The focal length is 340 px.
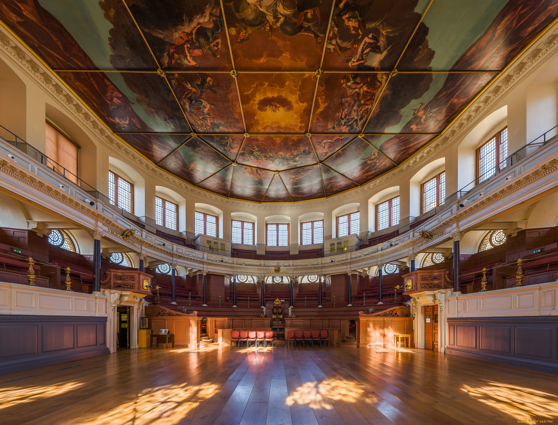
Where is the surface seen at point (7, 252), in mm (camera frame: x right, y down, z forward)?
(-8508, 1268, 10531)

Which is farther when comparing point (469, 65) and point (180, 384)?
point (469, 65)

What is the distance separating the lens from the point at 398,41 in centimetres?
1172

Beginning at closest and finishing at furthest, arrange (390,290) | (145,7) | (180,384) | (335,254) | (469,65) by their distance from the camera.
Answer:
(180,384), (145,7), (469,65), (390,290), (335,254)

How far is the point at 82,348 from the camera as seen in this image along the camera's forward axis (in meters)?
11.5

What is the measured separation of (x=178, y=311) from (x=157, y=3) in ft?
46.5

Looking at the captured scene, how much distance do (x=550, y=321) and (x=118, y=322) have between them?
16903mm

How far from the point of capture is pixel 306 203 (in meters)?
27.5

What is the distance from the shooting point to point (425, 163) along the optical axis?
61.9 feet

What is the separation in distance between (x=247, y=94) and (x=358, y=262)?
1382 centimetres

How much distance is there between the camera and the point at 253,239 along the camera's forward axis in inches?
1106

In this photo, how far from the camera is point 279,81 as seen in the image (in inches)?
549

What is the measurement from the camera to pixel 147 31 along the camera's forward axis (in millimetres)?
11234

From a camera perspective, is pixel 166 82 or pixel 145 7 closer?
pixel 145 7

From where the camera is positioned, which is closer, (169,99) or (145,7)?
(145,7)

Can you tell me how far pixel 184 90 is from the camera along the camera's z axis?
14.1 metres

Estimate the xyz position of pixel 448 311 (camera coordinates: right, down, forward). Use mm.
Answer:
(6677, 3922, 13273)

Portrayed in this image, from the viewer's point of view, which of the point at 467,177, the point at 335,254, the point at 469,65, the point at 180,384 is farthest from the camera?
the point at 335,254

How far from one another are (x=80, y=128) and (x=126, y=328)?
9566 millimetres

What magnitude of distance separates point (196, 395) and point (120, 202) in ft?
51.3

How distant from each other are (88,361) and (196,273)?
511 inches

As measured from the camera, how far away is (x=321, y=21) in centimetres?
1112

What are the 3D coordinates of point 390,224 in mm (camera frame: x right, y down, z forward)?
(7464, 833, 22594)
